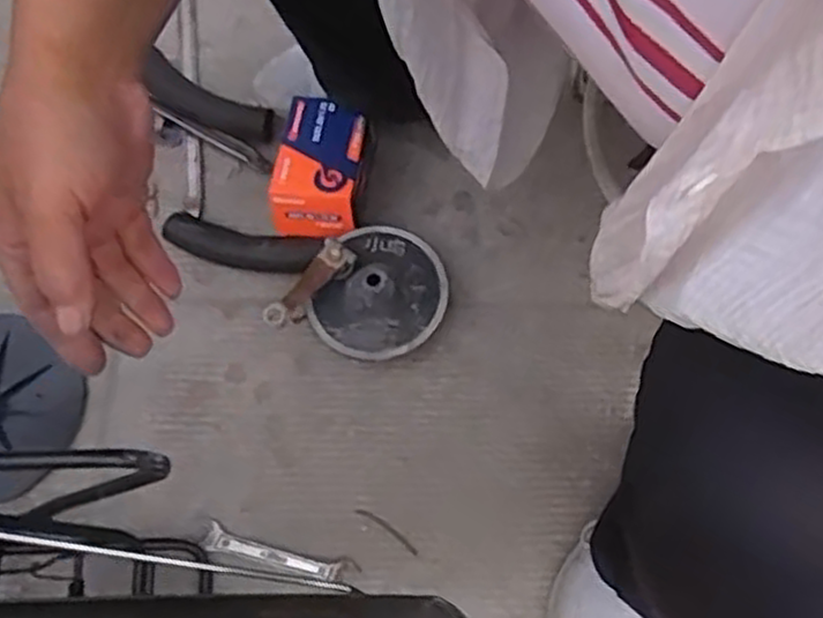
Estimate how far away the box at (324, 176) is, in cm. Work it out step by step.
Edges: (328, 99), (308, 237)
Real size across the line of sight ≈ 13.4 cm
Size in the image = √((328 − 308)² + (237 − 99)²) = 139 px
Focal length ≈ 820 px
Depth = focal length × real size / size in the image = 820 × 13.4 / 139 = 79.1 cm
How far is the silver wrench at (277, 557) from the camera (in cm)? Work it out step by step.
Edges: (203, 536), (346, 576)
Real size across the line of sight ≈ 12.6 cm
Size in the image = √((346 − 203)² + (576 − 536)²) = 148 px
Depth = focal length × real size / size in the image = 820 × 12.6 / 148 = 69.8 cm
